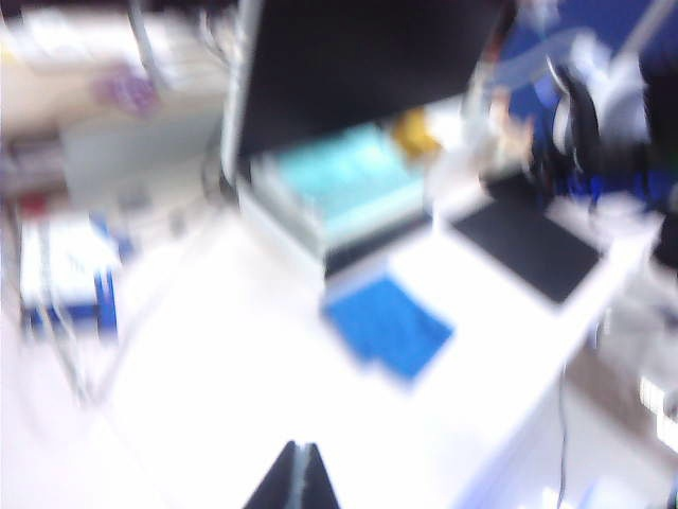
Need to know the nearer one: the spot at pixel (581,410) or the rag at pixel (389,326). rag at pixel (389,326)
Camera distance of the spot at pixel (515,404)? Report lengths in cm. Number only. 65.8
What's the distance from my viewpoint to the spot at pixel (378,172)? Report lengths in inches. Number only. 31.3
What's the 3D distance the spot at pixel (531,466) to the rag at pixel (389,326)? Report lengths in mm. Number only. 1186
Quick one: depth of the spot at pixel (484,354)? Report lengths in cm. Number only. 70.8
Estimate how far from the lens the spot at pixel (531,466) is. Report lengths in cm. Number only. 157.5
